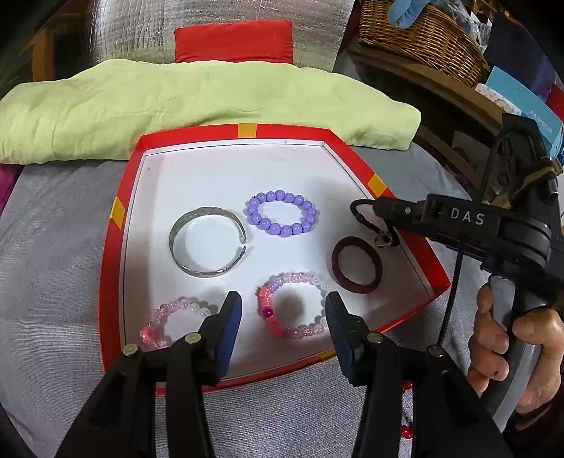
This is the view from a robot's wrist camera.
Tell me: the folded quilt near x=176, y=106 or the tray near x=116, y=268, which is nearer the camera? tray
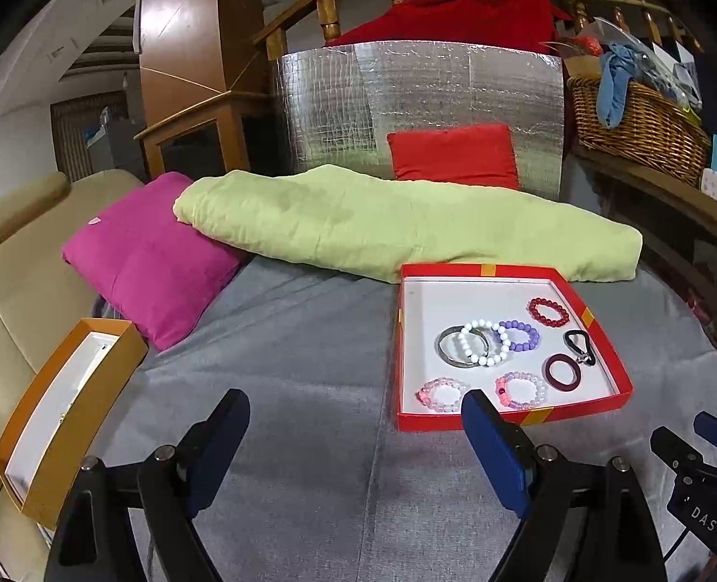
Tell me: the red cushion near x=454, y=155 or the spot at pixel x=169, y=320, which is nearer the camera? spot at pixel x=169, y=320
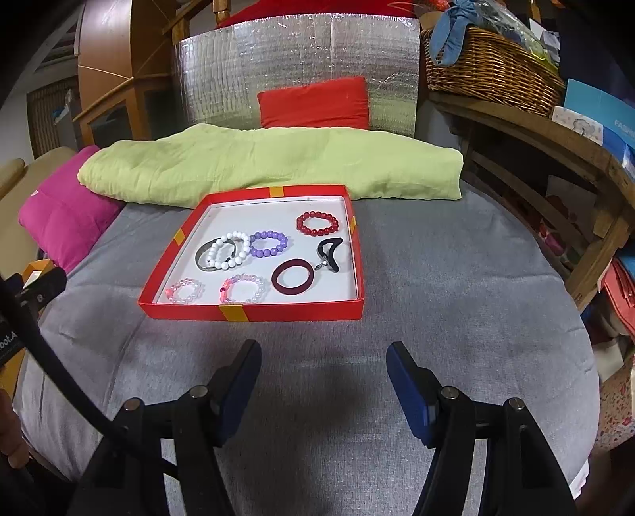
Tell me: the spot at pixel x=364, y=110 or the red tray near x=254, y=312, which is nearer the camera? red tray near x=254, y=312
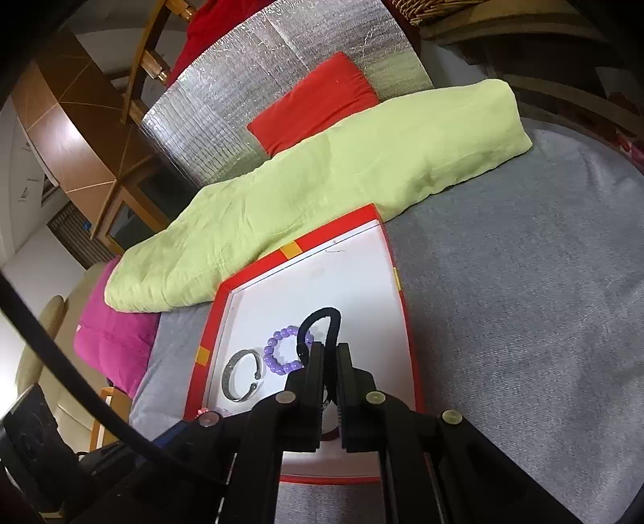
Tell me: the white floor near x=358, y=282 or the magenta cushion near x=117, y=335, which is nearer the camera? white floor
